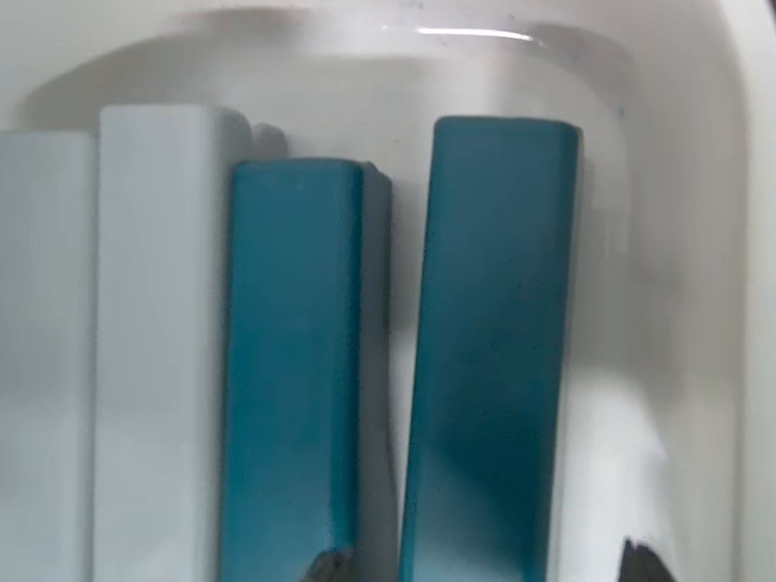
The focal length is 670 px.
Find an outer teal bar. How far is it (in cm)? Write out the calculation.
Position in the image: (496, 340)
Edges: (408, 460), (554, 470)
Span in the image = √((554 - 408)² + (470 - 460)²) = 146 px
True span ≈ 2.7 cm
Distance from the camera = focal length × true span / span in the image = 670 × 2.7 / 146 = 12.4 cm
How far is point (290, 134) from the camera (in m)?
0.170
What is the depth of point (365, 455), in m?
0.132
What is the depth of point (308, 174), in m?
0.131
